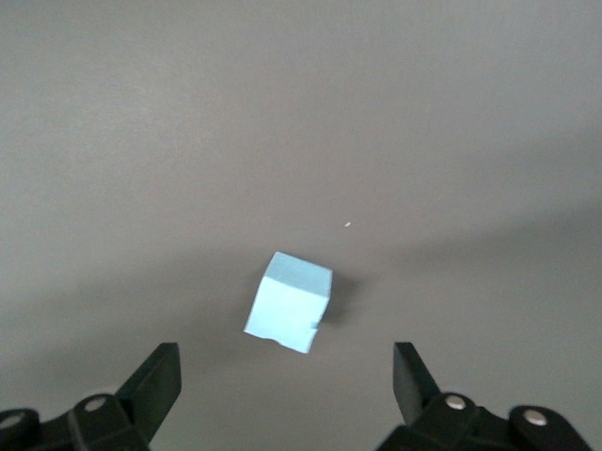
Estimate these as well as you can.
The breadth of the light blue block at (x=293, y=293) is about 57 millimeters.
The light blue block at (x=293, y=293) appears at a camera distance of 296 millimeters.
